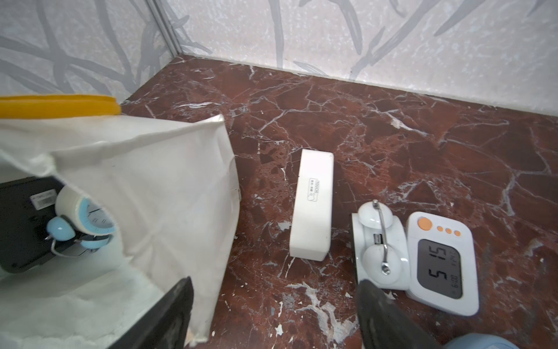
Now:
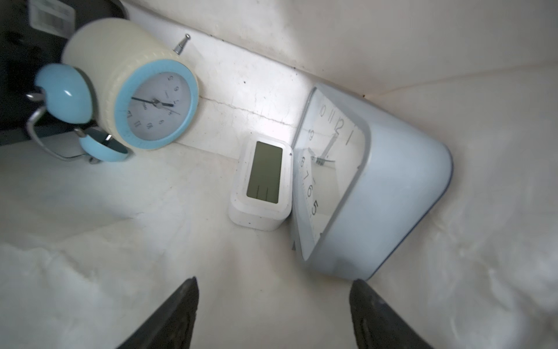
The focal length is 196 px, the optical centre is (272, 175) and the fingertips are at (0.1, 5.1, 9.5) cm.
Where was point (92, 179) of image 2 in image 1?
[95, 258]
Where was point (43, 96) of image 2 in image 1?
[51, 235]
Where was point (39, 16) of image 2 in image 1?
[39, 203]
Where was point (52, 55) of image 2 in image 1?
[51, 214]
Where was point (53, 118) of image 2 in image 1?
[60, 241]
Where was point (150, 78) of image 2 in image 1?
[89, 201]
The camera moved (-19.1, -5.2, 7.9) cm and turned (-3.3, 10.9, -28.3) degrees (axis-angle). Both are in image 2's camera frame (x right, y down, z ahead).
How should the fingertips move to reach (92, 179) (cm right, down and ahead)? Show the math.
In image 1: (95, 258)
Lens distortion: small
Without the rotation = (95, 258) rotated by (3.3, -10.9, 28.3) degrees = (-7, 139)
Shift in x = -7 - 92 = -99 px
Pixels from centre = -7 - 272 = -279 px
Depth = (focal length * move right - pixels from centre * move ahead) / shift = (196 * (-19.1) - (-279) * 7.9) / (-99) = (-3743.6 - (-2204.1)) / (-99) = -1539.5 / (-99) = 15.6 cm
Right of the camera = (x - centre x) * depth / focal length = (92 - 272) * 15.6 / 196 = -14.3 cm
Down from the camera = (y - centre y) * depth / focal length = (179 - 175) * 15.6 / 196 = 0.3 cm
From the fingertips = (right, down, depth) - fingertips = (-14.3, 0.3, 15.6) - (0.1, 5.1, 9.5) = (-14.4, -4.8, 6.1) cm
Between the fingers? no
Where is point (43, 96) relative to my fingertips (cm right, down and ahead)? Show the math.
In image 1: (51, 235)
Lens distortion: small
Without the rotation = (51, 235) rotated by (3.3, -10.9, 28.3) degrees = (-58, 83)
Shift in x = -58 - 43 = -101 px
Pixels from centre = -58 - 272 = -330 px
Depth = (focal length * move right - pixels from centre * move ahead) / shift = (196 * (-19.1) - (-330) * 7.9) / (-101) = (-3743.6 - (-2607)) / (-101) = -1136.6 / (-101) = 11.3 cm
Right of the camera ~ -13.2 cm
Down from the camera ~ -4.2 cm
From the fingertips = (right, down, depth) - fingertips = (-13.2, -4.2, 11.3) - (0.1, 5.1, 9.5) = (-13.3, -9.3, 1.8) cm
Between the fingers? no
